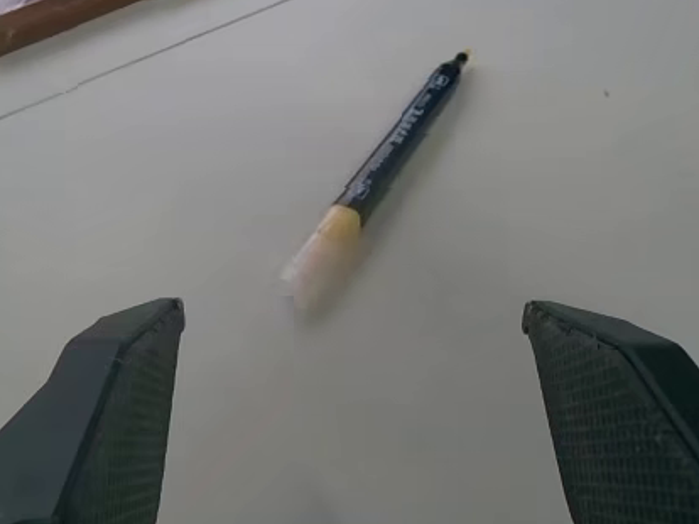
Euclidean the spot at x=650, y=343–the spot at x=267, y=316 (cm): 11.1
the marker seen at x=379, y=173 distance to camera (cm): 20.2
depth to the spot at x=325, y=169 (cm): 21.4
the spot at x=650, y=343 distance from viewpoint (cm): 7.9
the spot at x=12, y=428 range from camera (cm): 6.2
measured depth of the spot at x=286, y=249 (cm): 19.1
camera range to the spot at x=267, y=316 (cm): 17.5
